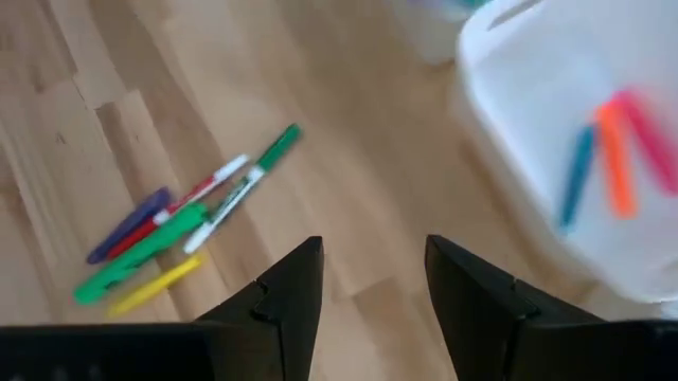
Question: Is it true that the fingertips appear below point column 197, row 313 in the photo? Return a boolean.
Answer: false

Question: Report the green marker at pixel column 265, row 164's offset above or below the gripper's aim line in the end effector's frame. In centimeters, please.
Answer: down by 2.4 cm

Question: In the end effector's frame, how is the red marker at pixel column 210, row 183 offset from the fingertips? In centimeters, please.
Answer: left by 12.3 cm / down by 3.9 cm / forward by 17.4 cm

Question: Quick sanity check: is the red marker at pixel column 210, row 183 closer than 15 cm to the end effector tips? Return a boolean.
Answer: false

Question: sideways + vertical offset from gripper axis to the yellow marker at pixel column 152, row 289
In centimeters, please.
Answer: left by 16.4 cm / down by 11.3 cm

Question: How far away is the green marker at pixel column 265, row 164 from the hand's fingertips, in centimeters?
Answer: 19.7 cm

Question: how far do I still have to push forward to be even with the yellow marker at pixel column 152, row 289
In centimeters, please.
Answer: 13.1 cm

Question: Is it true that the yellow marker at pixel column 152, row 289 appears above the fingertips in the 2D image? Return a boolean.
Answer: false

